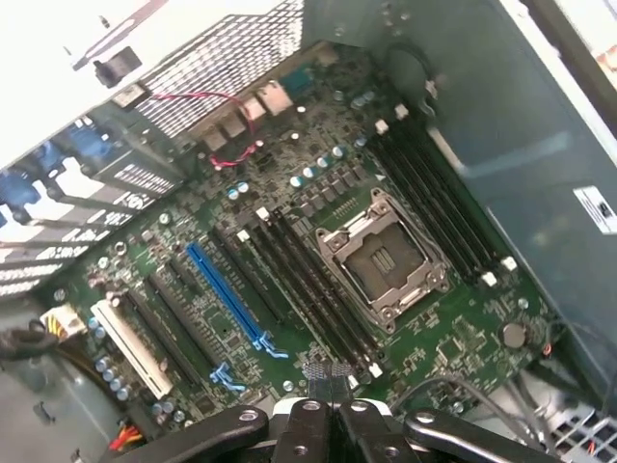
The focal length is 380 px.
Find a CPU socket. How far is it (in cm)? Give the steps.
Pixel: (380, 255)
Edge pixels: (354, 218), (417, 300)
Size in pixels = sqrt((417 - 354)**2 + (300 - 218)**2) = 103 px
Physical size ~ 8.4 cm
Distance = focal length * physical size / size in pixels = 380 * 8.4 / 103 = 31.0 cm
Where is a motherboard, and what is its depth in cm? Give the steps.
Pixel: (335, 251)
Edge pixels: (126, 403), (458, 179)
Size in pixels = sqrt((458 - 126)**2 + (403 - 179)**2) = 400 px
Physical size ~ 32.4 cm
Distance = focal length * physical size / size in pixels = 380 * 32.4 / 400 = 30.8 cm
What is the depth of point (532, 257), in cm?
29.8
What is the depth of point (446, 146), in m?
0.31
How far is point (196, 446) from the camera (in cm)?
7.8
